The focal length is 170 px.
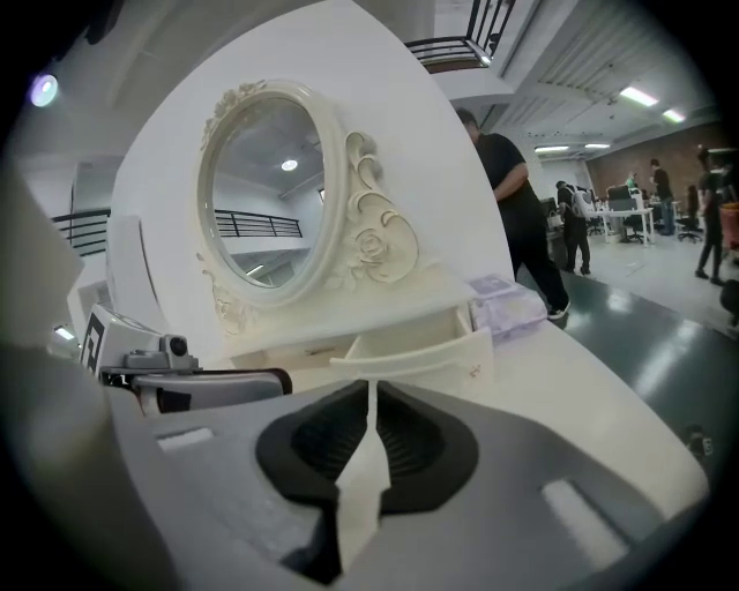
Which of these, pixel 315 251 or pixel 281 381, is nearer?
pixel 281 381

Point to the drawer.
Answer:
(415, 351)

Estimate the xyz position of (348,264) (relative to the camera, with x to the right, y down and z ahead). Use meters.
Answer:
(-0.046, -0.064, 0.354)

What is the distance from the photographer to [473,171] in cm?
28.1

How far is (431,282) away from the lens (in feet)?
1.07

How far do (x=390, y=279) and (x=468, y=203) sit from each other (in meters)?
0.22

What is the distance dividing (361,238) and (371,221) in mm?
40

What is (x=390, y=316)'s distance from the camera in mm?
222

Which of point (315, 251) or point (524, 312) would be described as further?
point (315, 251)

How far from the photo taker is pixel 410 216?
12.27 inches

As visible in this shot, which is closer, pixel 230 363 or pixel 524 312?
pixel 524 312

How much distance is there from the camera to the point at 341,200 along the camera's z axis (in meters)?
0.31

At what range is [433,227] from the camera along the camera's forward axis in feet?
1.03

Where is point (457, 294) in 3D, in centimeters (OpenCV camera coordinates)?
(11.1, -0.1, 20.7)

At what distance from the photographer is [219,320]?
48.4 centimetres

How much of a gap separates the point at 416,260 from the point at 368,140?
0.26m

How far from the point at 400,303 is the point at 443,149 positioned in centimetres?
33.3

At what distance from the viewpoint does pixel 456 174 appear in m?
0.29
